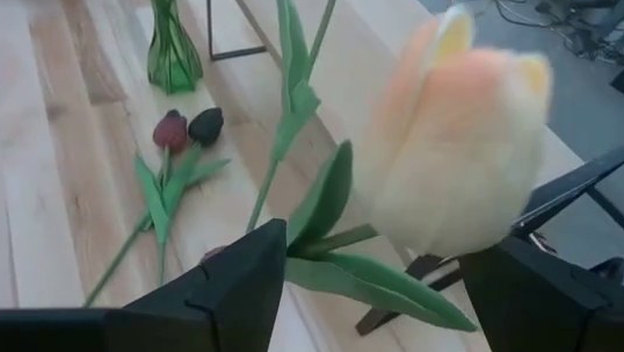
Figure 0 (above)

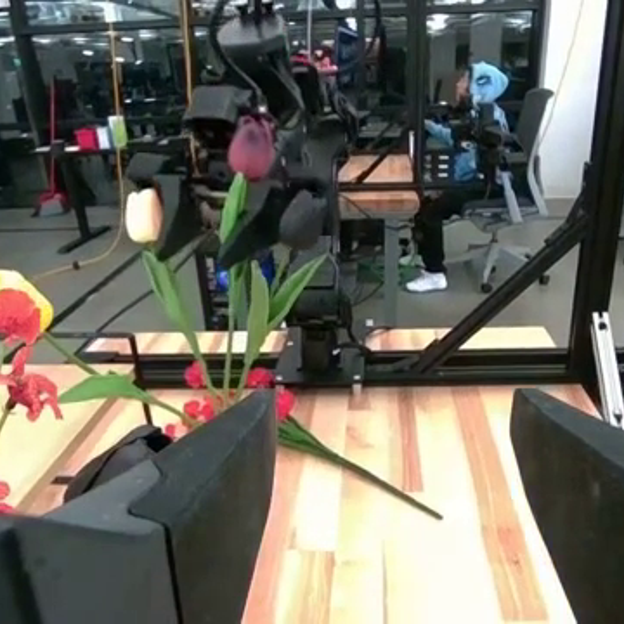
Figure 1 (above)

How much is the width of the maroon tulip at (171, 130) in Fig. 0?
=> The real width of the maroon tulip at (171, 130) in Fig. 0 is roughly 1.6 inches.
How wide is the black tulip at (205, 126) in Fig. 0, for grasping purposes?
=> For the black tulip at (205, 126) in Fig. 0, the width is 1.8 inches.
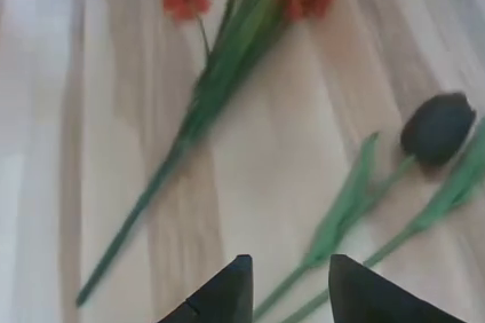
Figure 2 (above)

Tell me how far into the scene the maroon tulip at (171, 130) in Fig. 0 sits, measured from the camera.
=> From the lens, the maroon tulip at (171, 130) in Fig. 0 is about 15.8 inches away.
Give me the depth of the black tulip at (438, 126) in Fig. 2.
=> The camera's distance to the black tulip at (438, 126) in Fig. 2 comes out to 8.5 inches.
